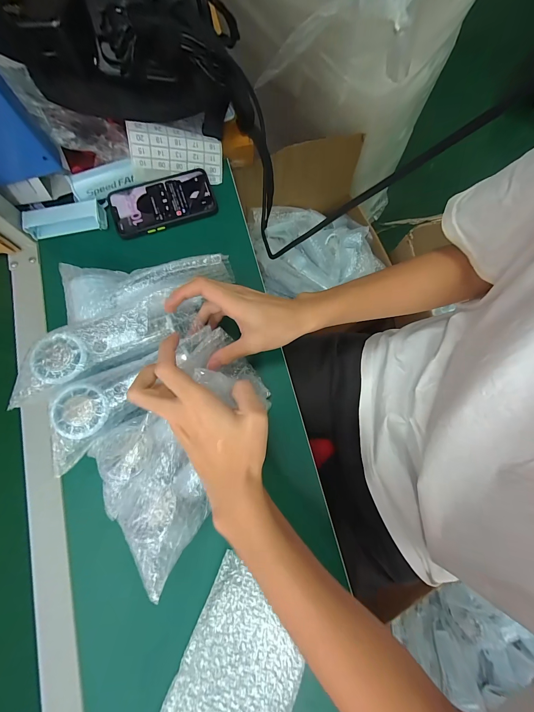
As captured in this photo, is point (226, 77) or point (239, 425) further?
point (226, 77)

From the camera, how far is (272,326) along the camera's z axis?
1.008ft

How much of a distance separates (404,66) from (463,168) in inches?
70.29

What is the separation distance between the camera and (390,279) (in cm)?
33.3

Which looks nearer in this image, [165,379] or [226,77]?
[165,379]

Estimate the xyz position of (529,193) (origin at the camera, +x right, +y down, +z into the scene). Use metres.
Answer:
(0.217, -0.134, 0.231)

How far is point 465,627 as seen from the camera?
582mm

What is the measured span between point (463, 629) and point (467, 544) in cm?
53.0

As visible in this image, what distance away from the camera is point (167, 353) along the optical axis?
0.245 metres

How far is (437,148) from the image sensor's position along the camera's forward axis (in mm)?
1725

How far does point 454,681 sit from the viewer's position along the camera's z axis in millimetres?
553

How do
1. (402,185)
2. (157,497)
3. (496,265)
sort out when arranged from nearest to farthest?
(157,497) → (496,265) → (402,185)

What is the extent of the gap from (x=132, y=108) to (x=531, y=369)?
574mm

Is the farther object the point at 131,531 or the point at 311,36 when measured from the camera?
the point at 311,36

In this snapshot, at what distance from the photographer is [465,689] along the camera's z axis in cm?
55.3

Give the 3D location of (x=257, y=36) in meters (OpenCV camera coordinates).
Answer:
(-0.024, -0.778, 0.681)

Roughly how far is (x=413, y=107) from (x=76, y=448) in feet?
3.712

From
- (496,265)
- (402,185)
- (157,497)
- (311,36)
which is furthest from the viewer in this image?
(402,185)

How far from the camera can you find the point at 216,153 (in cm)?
41.9

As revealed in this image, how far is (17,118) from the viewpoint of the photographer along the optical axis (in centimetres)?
29.6

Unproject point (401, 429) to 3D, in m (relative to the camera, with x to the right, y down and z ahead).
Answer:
(0.186, 0.103, 0.388)

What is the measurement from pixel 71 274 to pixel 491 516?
516mm

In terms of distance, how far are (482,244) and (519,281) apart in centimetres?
6.1
